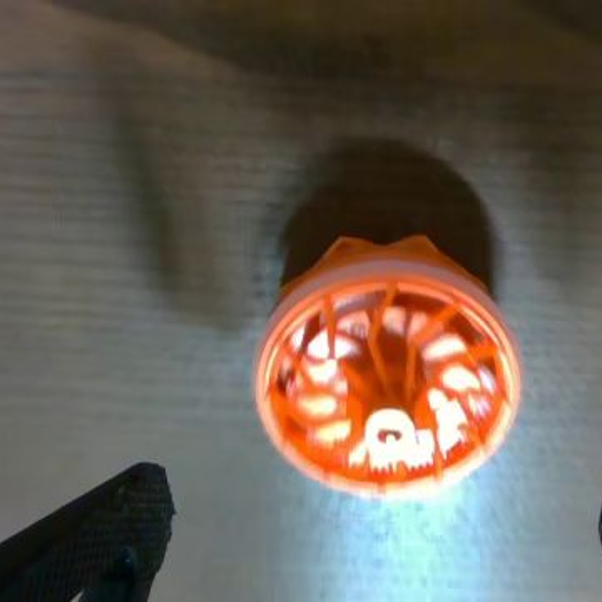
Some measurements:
Question: How wide do my fingers need to spread to hold the orange ribbed wheel at 390,370, in centimeters?
Answer: 5.1 centimeters or so.

Question: The orange ribbed wheel at 390,370 is how far from the camera, in centimeters?
Answer: Around 9.9 centimeters.

